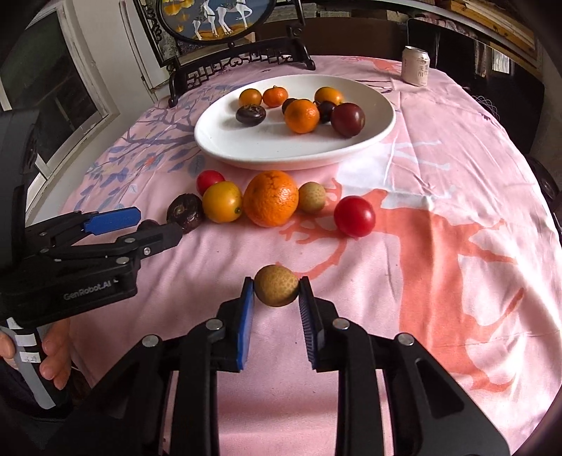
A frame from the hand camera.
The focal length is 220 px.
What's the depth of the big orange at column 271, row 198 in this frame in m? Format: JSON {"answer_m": 0.153}
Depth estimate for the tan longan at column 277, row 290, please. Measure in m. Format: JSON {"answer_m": 0.109}
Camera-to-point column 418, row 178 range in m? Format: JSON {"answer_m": 0.179}
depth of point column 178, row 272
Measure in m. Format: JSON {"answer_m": 0.169}
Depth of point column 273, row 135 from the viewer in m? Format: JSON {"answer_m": 0.246}
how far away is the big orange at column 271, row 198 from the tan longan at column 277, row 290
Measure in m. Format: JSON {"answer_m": 0.070}
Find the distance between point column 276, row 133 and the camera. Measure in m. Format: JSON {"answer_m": 0.248}
